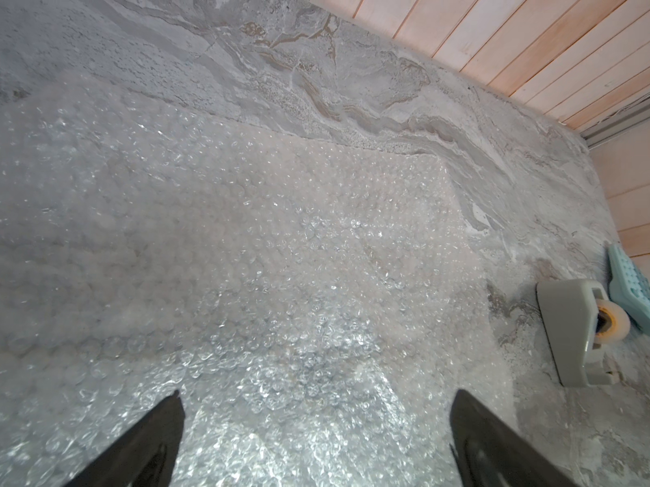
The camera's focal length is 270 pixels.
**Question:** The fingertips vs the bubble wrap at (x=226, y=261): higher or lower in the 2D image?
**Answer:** Lower.

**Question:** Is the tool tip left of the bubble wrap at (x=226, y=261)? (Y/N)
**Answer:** N

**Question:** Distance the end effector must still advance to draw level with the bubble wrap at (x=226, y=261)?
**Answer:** Roughly 109 millimeters.

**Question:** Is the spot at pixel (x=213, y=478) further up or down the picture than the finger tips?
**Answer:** Down.

